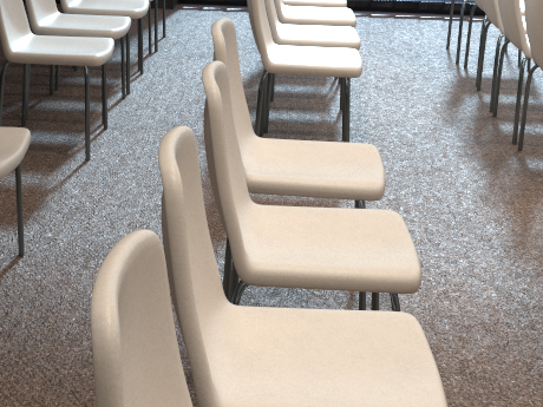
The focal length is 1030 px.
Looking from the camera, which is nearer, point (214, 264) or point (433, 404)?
point (433, 404)

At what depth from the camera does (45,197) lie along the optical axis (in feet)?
14.0

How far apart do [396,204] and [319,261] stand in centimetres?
182

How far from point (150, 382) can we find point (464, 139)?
386cm

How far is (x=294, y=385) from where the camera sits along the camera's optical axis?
207cm

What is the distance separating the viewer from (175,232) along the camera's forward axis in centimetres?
185

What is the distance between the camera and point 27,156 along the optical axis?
15.6 ft

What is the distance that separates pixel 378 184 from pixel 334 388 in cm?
115

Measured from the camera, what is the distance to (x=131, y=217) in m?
4.10

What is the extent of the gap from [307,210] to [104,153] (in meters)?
2.13

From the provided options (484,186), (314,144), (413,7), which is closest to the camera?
(314,144)

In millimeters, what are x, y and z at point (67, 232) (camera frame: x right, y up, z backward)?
(-753, -104, -3925)

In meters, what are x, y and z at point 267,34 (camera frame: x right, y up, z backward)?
(-0.02, 0.80, -4.92)

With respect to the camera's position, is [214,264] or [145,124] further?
[145,124]

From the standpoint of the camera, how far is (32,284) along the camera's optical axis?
350 cm

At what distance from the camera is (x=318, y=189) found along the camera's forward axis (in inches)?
123

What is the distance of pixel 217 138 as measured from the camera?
8.00 feet

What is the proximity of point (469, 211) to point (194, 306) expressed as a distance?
261 cm

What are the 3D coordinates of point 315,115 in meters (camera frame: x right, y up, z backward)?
(0.24, 0.47, -5.61)

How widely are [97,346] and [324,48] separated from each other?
3770 mm

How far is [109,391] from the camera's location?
1.32 m

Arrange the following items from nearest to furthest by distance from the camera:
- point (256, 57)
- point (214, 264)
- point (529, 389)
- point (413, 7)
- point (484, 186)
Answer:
point (214, 264)
point (529, 389)
point (484, 186)
point (256, 57)
point (413, 7)

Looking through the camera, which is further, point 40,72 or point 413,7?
point 413,7
